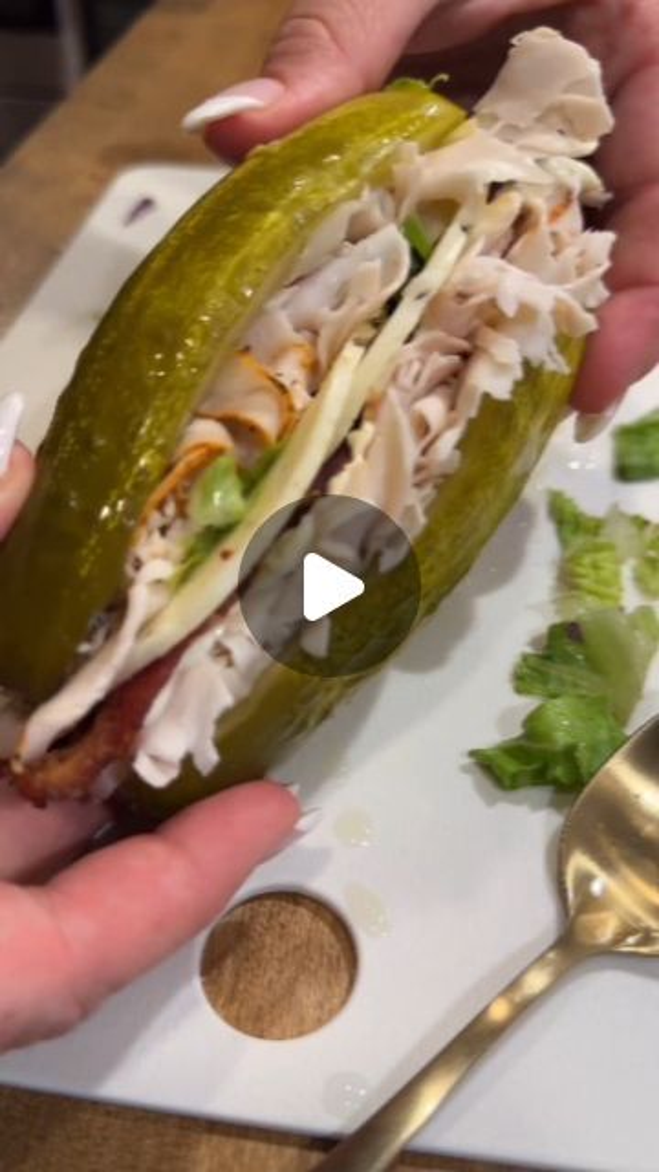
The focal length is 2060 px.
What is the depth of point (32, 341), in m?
0.563
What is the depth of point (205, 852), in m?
0.395
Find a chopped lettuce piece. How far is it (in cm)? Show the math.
Location: (555, 746)
Edges: (487, 771), (617, 722)
Size in the image = sqrt((617 - 487)**2 + (771 - 722)**2) = 139 px
True size ~ 3.0 cm
Depth = focal length * true size / size in the image = 2060 * 3.0 / 139 = 44.5 cm
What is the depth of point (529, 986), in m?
0.398
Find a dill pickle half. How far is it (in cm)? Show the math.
Location: (438, 563)
Edges: (167, 815), (581, 343)
Size in the image = sqrt((581 - 167)**2 + (815 - 343)**2) = 628 px
True size ~ 13.2 cm
Depth = focal length * true size / size in the image = 2060 * 13.2 / 628 = 43.3 cm
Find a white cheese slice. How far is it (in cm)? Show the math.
Location: (299, 458)
Edges: (127, 678), (467, 235)
Size in the image = sqrt((467 - 127)**2 + (678 - 235)**2) = 558 px
True size ~ 11.2 cm
Depth = focal length * true size / size in the image = 2060 * 11.2 / 558 = 41.3 cm
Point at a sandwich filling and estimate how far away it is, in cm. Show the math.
Location: (348, 403)
Edges: (46, 788), (595, 63)
Size in the image = sqrt((595 - 46)**2 + (788 - 63)**2) = 909 px
True size ~ 18.9 cm
Depth = focal length * true size / size in the image = 2060 * 18.9 / 909 = 42.8 cm
